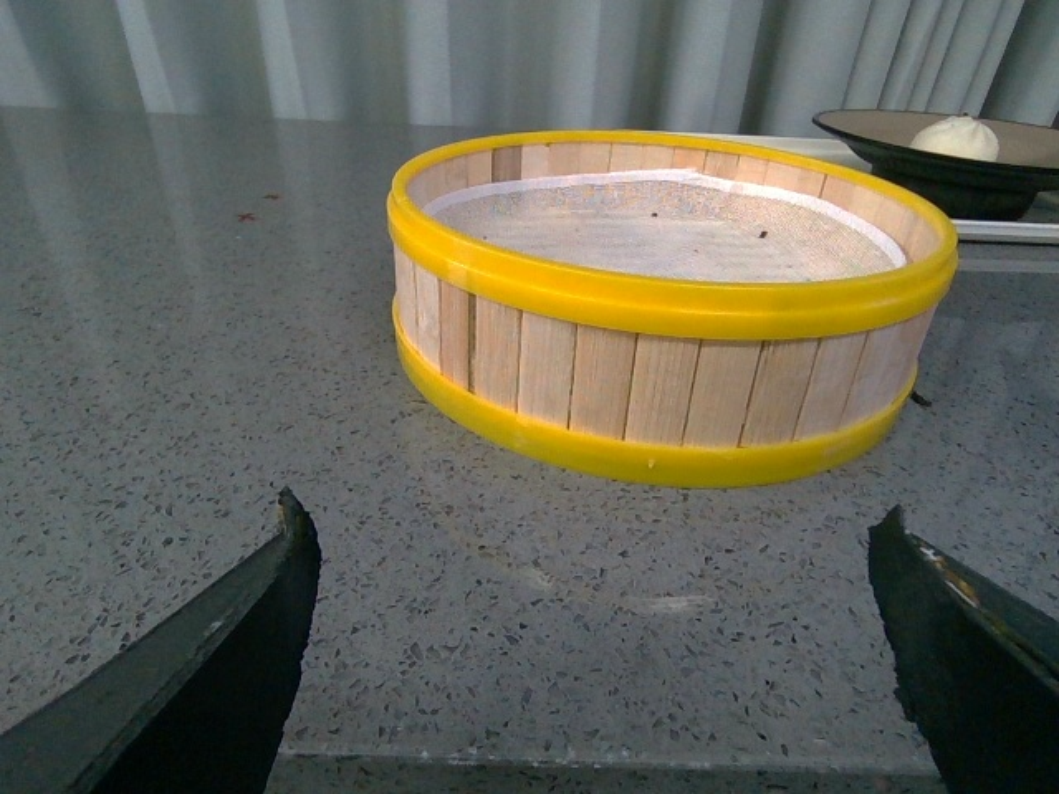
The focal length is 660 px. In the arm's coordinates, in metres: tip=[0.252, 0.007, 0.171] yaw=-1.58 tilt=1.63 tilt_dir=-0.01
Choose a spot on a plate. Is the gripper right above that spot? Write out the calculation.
Plate: pixel (968, 189)
Going straight down, the gripper lands at: (566, 790)
Gap right in the picture ≈ 0.272 m
Gap up in the picture ≈ 0.353 m
Picture right, in the arm's axes = (cos(yaw), sin(yaw)) = (cos(-1.58), sin(-1.58)) = (-0.009, -1.000)
Picture up, in the arm's axes = (-sin(yaw), cos(yaw)) = (1.000, -0.009)
Move = gap right × picture right + gap up × picture up = 0.272 × (-0.009, -1.000) + 0.353 × (1.000, -0.009) = (0.351, -0.275) m
New position = tip + move = (0.252, 0.007) + (0.351, -0.275) = (0.603, -0.268) m
Distance to move = √(0.351² + (-0.275)²) = 0.446 m
Lined up (within 0.02 m)? 0.446 ≥ 0.02, so no
